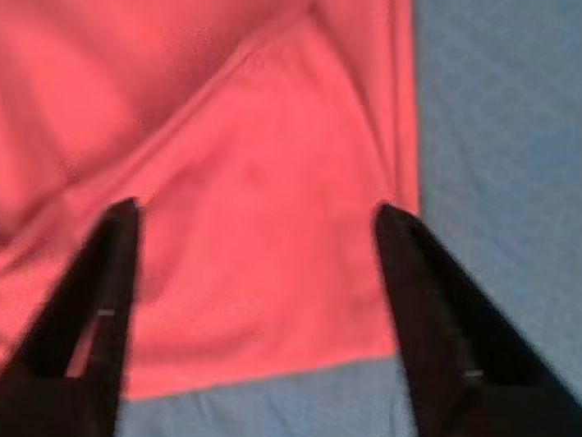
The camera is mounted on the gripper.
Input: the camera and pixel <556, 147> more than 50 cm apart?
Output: No.
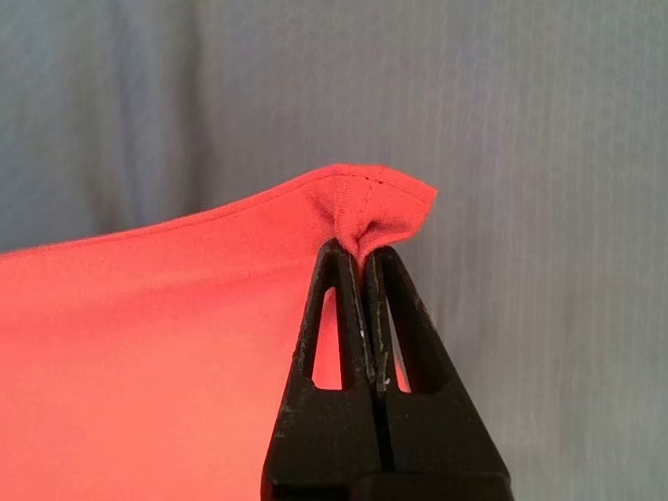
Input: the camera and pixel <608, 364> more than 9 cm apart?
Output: Yes.
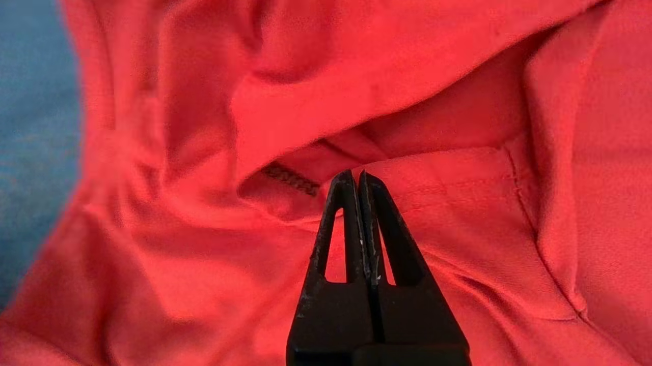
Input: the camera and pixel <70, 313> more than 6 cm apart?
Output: Yes.
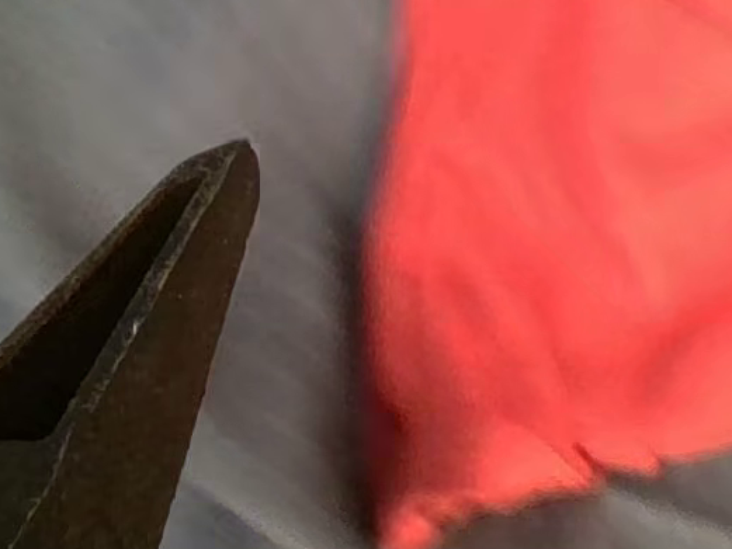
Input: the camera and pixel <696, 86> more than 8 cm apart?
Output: Yes.
